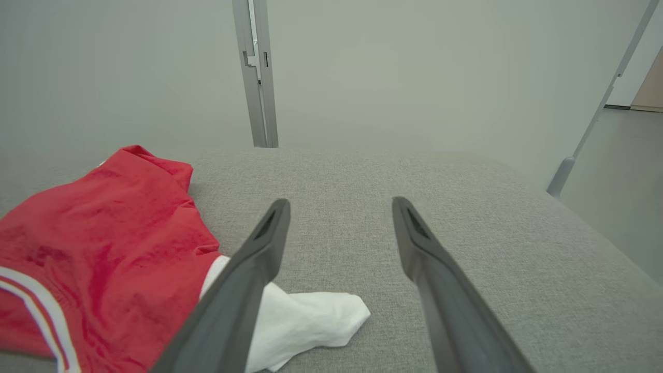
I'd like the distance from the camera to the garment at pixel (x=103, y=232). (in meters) 0.214 m or so.
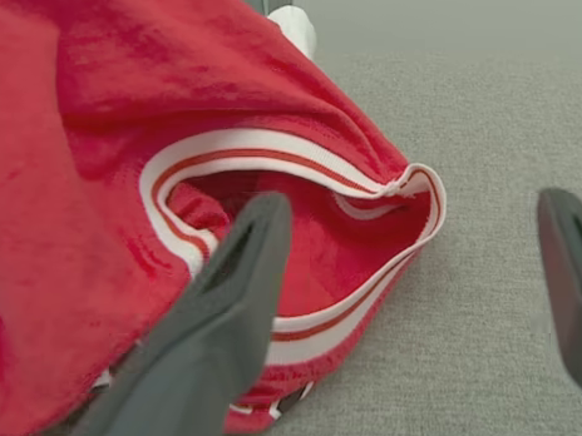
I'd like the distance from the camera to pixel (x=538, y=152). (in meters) 0.328 m or so.
